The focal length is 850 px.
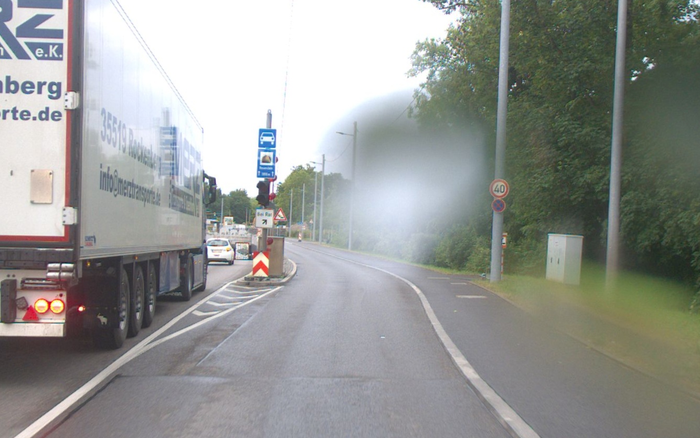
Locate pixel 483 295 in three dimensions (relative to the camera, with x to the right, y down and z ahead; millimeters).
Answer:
(3355, 1840, 21399)

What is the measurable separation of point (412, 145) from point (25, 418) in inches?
2110

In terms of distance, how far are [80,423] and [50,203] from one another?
1833 mm

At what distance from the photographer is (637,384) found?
8742 millimetres

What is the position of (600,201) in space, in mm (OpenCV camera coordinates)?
(9610, -634, 32880)

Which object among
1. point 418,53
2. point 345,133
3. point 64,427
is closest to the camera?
point 64,427

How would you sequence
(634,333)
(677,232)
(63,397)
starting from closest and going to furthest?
1. (63,397)
2. (634,333)
3. (677,232)

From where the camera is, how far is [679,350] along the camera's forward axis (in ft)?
36.2

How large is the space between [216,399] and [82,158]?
2490 millimetres

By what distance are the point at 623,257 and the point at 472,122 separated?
1105 inches

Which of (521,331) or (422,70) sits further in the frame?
(422,70)

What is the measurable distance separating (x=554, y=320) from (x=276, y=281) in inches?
506

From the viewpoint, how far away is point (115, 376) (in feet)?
29.5

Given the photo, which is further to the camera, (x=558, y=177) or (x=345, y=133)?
(x=345, y=133)

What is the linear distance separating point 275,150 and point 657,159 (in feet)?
39.8

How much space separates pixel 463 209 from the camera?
158 ft

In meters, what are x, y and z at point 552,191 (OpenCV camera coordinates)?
(7.12, -0.89, 29.95)

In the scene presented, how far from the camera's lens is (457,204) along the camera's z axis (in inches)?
1935

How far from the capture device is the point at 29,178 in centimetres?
729

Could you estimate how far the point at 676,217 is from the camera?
26.3 meters

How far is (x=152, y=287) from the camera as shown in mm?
13393

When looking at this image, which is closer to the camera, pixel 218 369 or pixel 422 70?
pixel 218 369

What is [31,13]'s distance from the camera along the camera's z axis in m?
7.31
